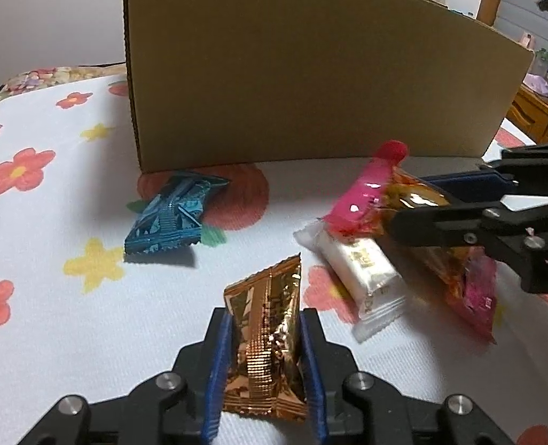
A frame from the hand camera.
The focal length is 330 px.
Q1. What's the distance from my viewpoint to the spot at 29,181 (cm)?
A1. It's roughly 17.0 cm from the lens.

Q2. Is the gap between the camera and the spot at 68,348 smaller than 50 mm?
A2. No.

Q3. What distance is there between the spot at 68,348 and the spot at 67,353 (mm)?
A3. Straight line: 3 mm.

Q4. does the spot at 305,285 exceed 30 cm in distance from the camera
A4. No.

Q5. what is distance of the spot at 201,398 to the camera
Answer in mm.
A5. It's 72 mm away.

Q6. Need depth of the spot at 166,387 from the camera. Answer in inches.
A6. The camera is 2.9 in from the spot at 166,387.

